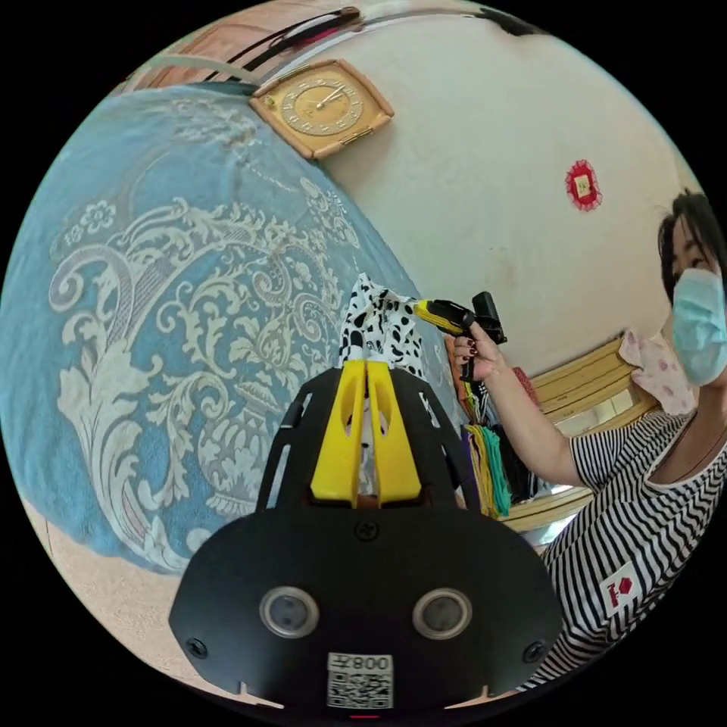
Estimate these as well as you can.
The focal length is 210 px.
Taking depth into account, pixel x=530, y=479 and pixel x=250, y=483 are 1.38m apart.
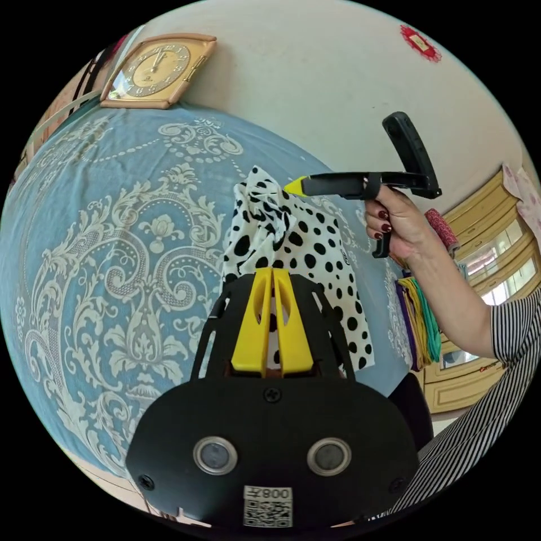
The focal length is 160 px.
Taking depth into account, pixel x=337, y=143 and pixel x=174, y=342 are 1.05m apart.
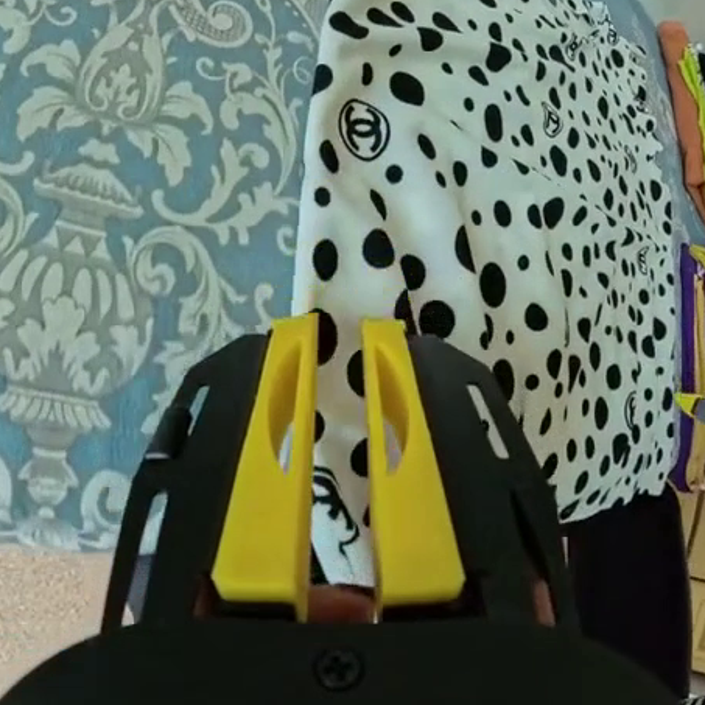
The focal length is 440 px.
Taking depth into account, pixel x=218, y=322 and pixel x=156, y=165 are 0.08m apart.
